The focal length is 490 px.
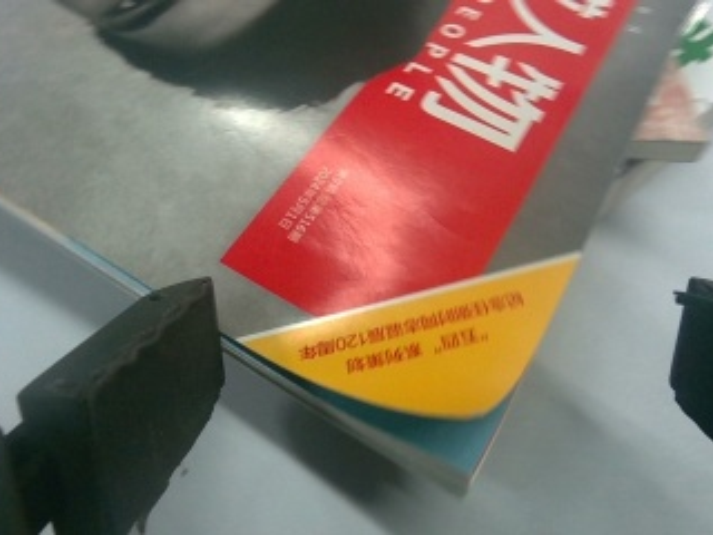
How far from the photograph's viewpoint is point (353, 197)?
0.331ft

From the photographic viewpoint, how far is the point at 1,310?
0.134m

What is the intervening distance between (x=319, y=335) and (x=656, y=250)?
10.4 centimetres

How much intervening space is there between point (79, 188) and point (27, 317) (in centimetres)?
4.7

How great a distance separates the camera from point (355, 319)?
100 millimetres

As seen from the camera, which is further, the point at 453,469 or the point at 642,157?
the point at 642,157

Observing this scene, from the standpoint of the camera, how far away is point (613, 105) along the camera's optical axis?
0.390 ft

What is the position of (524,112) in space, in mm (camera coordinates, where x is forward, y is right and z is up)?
(114, 41, 38)

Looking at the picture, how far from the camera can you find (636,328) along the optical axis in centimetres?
12.2

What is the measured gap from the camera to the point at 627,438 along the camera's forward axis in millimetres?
107

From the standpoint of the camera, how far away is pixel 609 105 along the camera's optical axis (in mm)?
119

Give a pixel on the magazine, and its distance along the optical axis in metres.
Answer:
(422,344), 0.096 metres

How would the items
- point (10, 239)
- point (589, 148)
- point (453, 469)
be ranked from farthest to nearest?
1. point (10, 239)
2. point (589, 148)
3. point (453, 469)

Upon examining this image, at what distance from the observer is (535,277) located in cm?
9.0

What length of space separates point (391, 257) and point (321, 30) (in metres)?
0.071

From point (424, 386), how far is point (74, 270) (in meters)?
0.103

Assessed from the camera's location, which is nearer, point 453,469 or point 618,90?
point 453,469

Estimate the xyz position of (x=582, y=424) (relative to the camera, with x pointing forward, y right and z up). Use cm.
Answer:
(10.9, 5.3, -3.7)
